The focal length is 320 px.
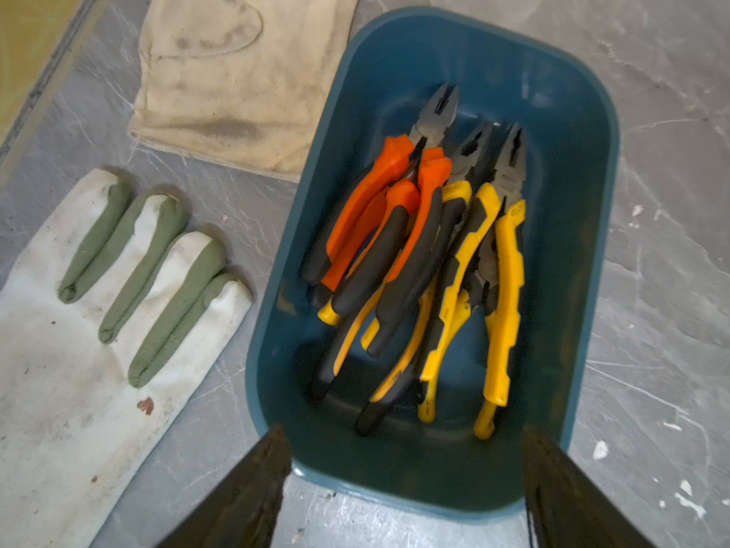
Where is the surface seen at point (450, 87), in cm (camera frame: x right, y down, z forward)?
(6.0, -12.1, 21.2)

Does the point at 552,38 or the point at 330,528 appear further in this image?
the point at 552,38

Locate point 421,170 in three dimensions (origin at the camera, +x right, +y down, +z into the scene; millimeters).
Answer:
(36, -60, 193)

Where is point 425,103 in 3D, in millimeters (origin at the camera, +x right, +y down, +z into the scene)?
(45, -116, 226)

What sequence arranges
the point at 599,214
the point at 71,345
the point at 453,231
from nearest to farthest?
the point at 599,214 → the point at 453,231 → the point at 71,345

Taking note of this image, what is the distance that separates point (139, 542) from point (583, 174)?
0.346m

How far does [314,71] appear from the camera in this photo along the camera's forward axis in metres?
0.240

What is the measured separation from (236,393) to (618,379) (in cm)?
26.8

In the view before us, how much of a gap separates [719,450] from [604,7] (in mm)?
338

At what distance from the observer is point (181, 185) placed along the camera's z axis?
24.2 centimetres

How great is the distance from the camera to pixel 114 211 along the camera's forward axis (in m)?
0.230

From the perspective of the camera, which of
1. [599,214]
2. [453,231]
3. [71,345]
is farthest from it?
[71,345]

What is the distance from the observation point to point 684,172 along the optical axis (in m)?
0.227

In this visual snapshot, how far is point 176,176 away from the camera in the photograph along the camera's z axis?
243 mm

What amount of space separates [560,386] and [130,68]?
0.349m

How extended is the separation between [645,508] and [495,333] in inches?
6.49

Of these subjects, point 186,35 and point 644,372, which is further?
point 186,35

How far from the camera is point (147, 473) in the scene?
0.225 metres

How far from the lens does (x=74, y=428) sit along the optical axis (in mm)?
218

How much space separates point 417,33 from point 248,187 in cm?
14.7

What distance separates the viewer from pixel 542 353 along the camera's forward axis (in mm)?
180

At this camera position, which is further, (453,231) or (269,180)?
(269,180)

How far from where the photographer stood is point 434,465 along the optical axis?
0.185m
